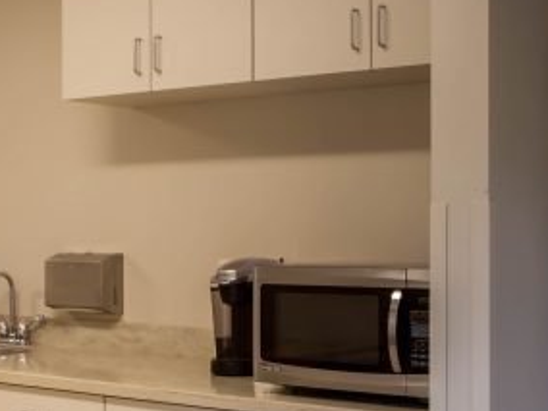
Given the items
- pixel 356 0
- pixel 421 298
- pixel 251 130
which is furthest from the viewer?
pixel 251 130

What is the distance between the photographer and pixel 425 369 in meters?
2.55

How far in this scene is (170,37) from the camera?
3431mm

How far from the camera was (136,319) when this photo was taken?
12.9 ft

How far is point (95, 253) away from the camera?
13.2 feet

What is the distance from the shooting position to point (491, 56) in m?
2.39

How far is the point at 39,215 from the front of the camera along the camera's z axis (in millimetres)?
4226

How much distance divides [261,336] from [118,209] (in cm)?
126

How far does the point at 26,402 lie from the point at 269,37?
1.26 metres

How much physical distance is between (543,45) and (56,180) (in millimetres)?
2073

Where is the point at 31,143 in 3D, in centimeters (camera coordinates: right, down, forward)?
(-90, -23, 427)

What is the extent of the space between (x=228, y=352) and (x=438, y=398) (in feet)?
3.15

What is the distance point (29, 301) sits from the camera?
167 inches

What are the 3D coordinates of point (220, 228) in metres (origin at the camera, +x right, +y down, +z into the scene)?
(-0.17, 0.08, 3.70)

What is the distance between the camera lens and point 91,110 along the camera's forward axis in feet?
13.4

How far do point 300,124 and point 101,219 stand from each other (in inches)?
35.7

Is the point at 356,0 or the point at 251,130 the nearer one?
the point at 356,0

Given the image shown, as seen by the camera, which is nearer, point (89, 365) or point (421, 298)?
point (421, 298)

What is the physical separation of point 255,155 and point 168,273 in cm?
53

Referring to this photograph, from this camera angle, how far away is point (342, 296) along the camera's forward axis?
2.73 m

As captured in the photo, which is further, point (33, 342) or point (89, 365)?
point (33, 342)

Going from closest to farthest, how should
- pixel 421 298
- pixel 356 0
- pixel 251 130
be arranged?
pixel 421 298 < pixel 356 0 < pixel 251 130

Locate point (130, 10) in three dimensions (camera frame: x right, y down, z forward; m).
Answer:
(-0.44, -0.59, 3.53)
